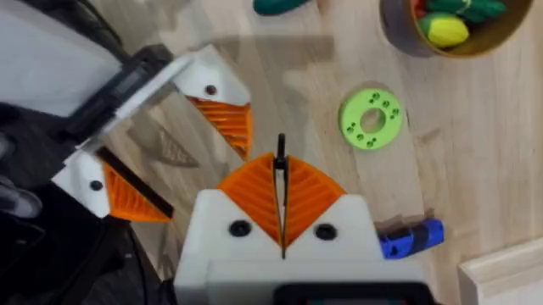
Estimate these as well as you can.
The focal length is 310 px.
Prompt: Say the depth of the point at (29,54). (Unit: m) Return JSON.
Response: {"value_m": 0.169}

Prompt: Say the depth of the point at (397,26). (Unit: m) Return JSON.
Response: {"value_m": 0.367}

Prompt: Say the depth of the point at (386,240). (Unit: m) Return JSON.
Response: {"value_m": 0.490}

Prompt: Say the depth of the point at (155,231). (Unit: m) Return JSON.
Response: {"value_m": 0.481}

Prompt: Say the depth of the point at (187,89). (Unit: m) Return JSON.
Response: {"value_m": 0.242}

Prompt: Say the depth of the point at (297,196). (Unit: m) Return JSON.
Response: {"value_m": 0.164}

